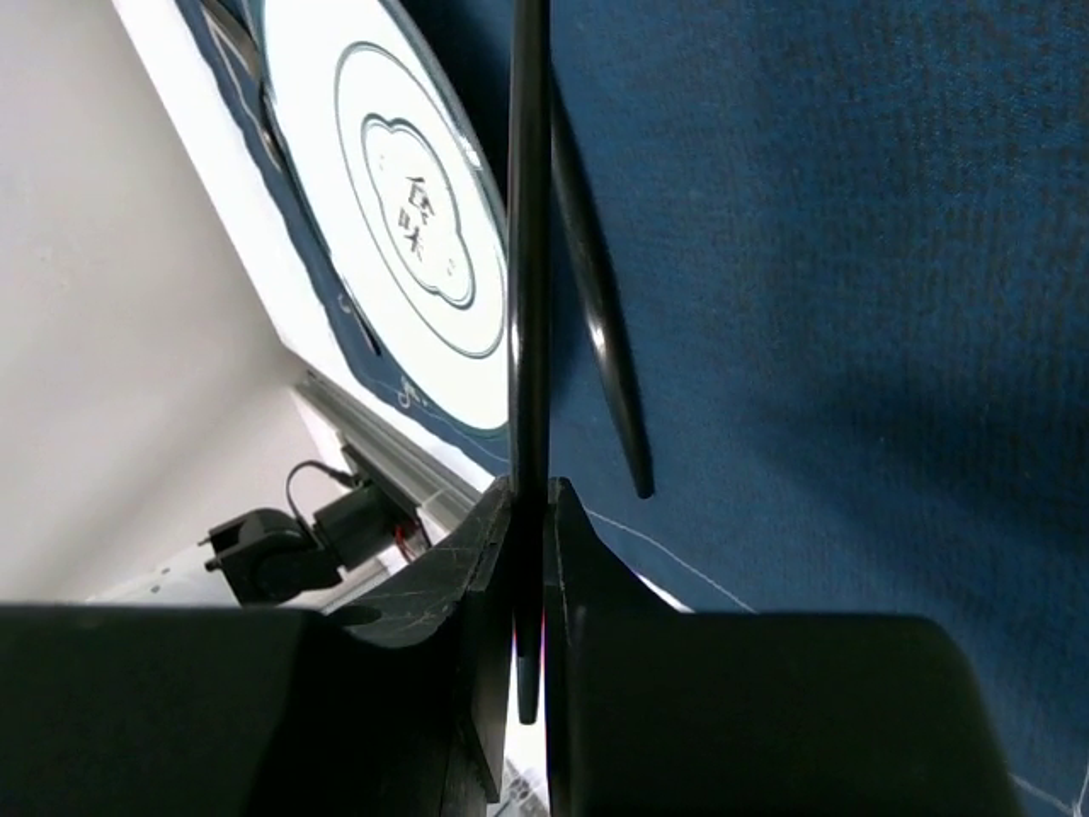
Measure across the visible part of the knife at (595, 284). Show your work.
Real span ≈ 11.8 cm
Edges: (553, 94), (644, 498)
Apparent span = √((644 - 553)² + (498 - 94)²) = 414 px
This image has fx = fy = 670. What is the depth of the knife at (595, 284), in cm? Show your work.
Depth = focal length × real span / apparent span = 670 × 11.8 / 414 = 19.1 cm
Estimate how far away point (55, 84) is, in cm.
62.6
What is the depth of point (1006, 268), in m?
0.094
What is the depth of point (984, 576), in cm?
12.2
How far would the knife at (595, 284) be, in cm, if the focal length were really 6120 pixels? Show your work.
Depth = focal length × real span / apparent span = 6120 × 11.8 / 414 = 174.4 cm
